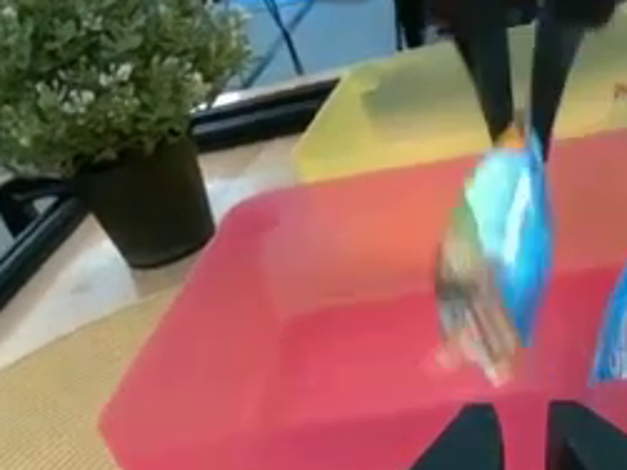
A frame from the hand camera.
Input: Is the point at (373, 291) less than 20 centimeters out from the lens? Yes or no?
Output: no
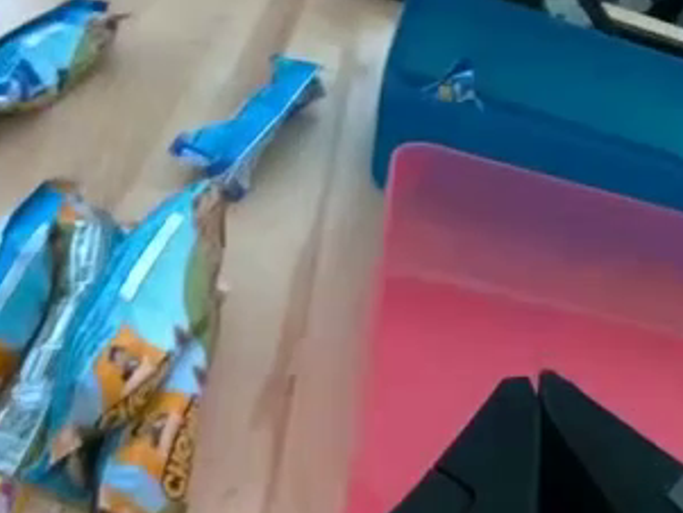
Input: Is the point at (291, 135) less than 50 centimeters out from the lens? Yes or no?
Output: yes
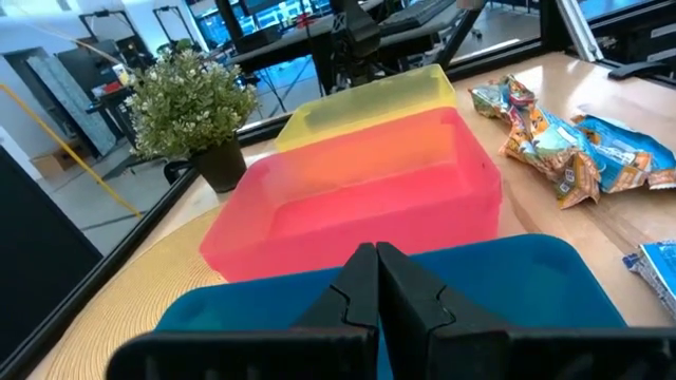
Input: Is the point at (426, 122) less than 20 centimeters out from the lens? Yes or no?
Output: no
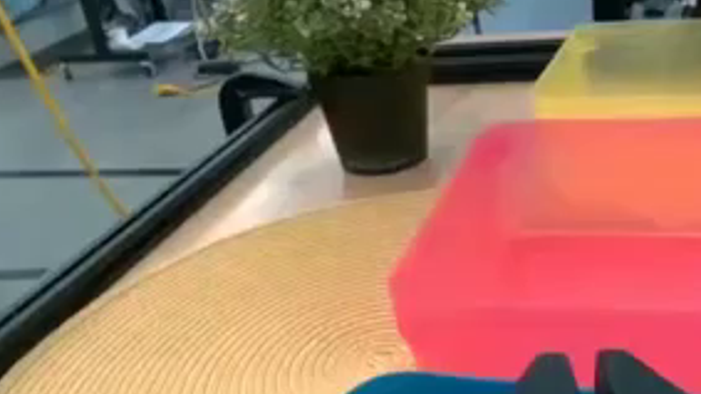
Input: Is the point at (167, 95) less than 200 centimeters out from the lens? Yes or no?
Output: no
